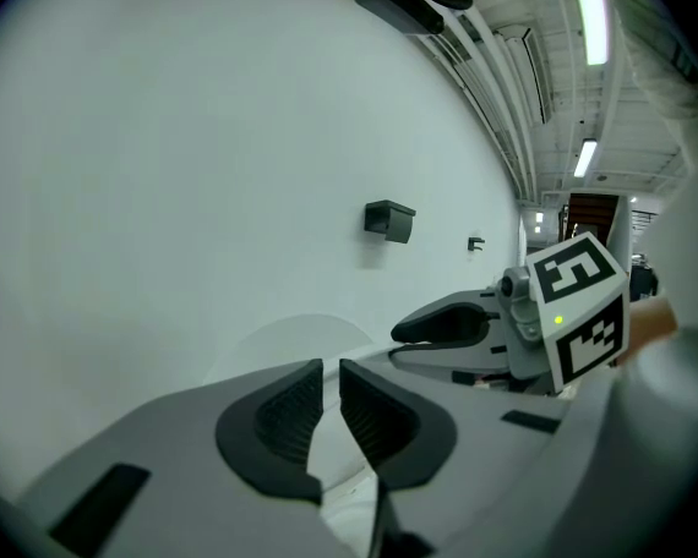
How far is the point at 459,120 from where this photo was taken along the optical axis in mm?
1092

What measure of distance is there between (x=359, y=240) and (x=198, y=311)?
54.6 cm

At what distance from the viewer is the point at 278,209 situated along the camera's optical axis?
466 millimetres

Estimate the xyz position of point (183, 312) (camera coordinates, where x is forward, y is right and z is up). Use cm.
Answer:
(35.7, -41.0, -9.0)

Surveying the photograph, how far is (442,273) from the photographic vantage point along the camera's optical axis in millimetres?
1098

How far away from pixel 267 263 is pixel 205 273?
0.165 metres

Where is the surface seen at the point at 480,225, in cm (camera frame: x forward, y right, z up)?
(149.0, 122.2, 47.7)

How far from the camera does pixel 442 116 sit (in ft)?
3.024

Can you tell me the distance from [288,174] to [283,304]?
38.0 centimetres

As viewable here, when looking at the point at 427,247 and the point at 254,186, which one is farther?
the point at 427,247

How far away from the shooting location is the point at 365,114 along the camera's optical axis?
574mm

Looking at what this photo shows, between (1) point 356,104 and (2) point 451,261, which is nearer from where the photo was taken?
(1) point 356,104

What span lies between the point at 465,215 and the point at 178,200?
1.606 metres

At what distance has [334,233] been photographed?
589mm

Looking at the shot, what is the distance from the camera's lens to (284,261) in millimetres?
505

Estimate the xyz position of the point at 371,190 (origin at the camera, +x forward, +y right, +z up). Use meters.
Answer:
(0.649, 0.089, 0.333)

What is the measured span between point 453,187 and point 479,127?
1.287m

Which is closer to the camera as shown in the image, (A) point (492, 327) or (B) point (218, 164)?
(A) point (492, 327)

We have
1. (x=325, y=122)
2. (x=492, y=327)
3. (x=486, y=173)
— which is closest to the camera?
(x=492, y=327)

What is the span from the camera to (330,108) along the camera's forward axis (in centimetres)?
48.6

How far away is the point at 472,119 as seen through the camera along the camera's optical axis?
1.280 m

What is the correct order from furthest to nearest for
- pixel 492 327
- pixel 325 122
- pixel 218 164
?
pixel 325 122 → pixel 218 164 → pixel 492 327

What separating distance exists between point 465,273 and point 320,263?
1307 mm
